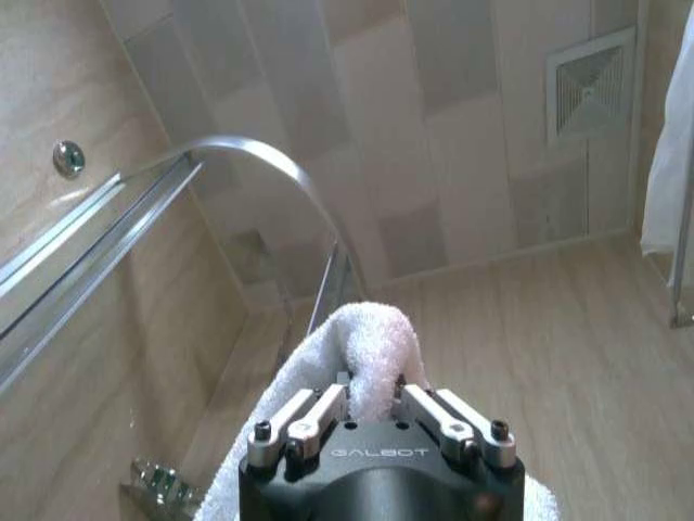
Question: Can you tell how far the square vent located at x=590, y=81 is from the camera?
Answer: 134 cm

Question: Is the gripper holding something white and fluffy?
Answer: Yes, the gripper is holding a white, fluffy cloth.

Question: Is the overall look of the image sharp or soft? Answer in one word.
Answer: Soft

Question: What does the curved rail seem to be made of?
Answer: Shiny metal

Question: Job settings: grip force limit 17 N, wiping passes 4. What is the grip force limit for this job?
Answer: The grip force limit is 17 N.

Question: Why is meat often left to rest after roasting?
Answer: So it keeps more of its juices

